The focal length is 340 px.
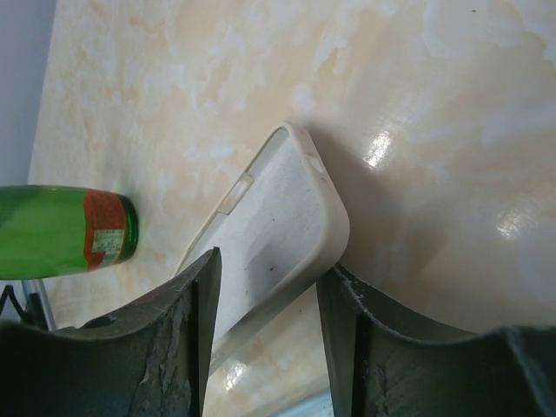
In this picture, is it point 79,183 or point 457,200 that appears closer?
point 457,200

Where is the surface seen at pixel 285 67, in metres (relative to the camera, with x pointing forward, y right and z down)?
(0.168, 0.004, -0.071)

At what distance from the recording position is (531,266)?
0.331 ft

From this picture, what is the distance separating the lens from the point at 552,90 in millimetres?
97

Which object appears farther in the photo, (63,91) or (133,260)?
(63,91)

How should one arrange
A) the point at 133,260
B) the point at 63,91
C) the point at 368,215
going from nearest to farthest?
the point at 368,215, the point at 133,260, the point at 63,91

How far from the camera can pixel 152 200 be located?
262 millimetres

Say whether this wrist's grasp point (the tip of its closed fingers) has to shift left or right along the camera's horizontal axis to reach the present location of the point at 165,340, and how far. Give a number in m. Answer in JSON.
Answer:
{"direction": "left", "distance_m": 0.021}

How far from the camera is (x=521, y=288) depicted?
0.103 m

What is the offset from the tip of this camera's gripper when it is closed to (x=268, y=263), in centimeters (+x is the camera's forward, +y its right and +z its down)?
(0.4, 0.0, 0.3)

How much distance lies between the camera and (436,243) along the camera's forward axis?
4.71 inches

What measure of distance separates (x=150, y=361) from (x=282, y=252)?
0.282 feet

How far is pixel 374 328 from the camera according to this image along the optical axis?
2.73 inches

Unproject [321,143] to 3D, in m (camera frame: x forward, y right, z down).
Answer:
(0.153, 0.020, -0.030)

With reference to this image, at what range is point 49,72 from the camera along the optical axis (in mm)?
458

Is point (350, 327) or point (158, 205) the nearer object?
point (350, 327)

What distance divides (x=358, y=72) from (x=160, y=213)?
176 millimetres

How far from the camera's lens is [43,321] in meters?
0.476

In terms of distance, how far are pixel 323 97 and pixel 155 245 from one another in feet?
0.572

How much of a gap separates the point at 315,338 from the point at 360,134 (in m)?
0.093

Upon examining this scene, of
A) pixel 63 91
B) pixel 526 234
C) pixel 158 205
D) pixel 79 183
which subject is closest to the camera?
pixel 526 234

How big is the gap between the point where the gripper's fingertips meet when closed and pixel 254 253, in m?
0.017

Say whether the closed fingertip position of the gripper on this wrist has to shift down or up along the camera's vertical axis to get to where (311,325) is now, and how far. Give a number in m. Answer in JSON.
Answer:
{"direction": "down", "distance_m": 0.033}

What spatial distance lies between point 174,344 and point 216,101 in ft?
0.522

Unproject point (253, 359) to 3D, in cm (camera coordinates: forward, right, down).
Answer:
(18.4, -1.3, 8.0)

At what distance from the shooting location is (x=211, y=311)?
4.97 inches

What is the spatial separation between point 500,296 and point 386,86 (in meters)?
0.085
